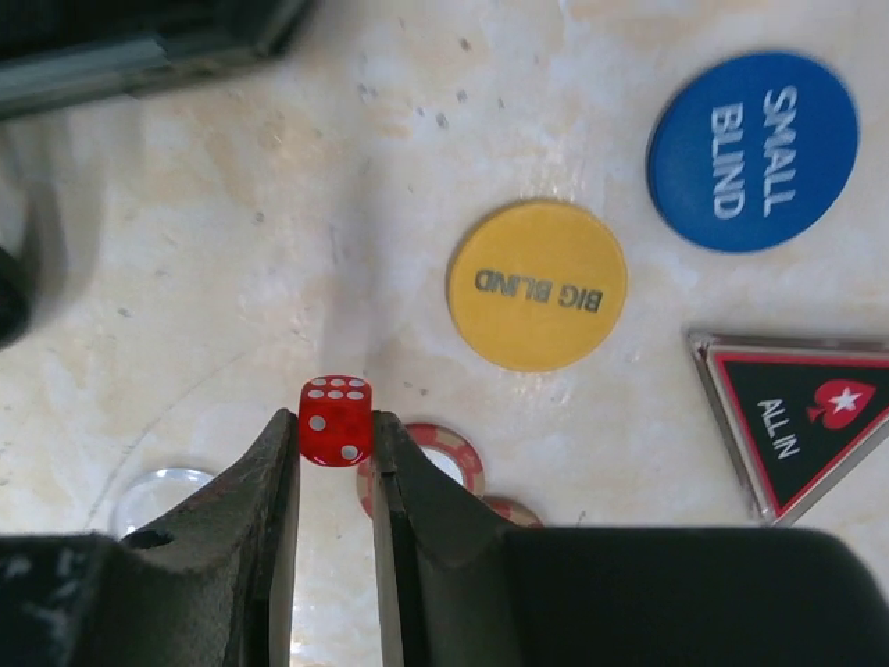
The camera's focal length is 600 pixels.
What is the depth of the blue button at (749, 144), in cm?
15.7
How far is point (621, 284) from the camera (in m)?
0.161
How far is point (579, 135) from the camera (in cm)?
15.3
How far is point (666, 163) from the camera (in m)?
0.152
